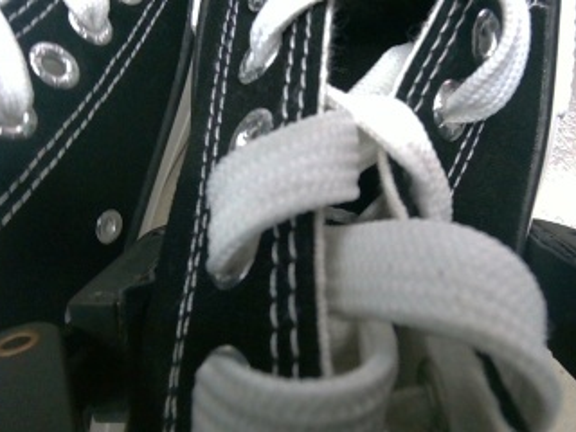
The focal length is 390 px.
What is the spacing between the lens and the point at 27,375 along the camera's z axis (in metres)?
0.055

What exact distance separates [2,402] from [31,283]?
5.3 centimetres

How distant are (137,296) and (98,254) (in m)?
0.045

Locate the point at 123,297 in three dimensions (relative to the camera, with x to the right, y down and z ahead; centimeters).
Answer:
(-2.6, 1.3, 6.6)

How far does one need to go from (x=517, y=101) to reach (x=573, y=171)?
0.296 meters

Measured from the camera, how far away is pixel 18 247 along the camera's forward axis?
0.099 m

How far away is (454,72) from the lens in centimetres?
6.3

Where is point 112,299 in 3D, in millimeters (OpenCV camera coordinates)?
(-28, 13, 65)

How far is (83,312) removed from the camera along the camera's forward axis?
0.216 ft

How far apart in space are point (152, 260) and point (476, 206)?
6.2 cm

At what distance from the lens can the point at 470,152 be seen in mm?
67

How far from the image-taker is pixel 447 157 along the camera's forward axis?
6.6cm

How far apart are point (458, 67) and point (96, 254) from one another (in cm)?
9.5

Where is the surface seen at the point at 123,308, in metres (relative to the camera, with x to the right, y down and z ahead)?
(-0.026, 0.015, 0.065)

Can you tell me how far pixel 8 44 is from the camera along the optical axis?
9.0 centimetres

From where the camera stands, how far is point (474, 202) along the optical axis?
0.226 ft

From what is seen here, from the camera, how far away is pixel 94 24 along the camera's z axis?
0.107 metres

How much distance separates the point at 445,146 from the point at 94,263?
0.291 ft
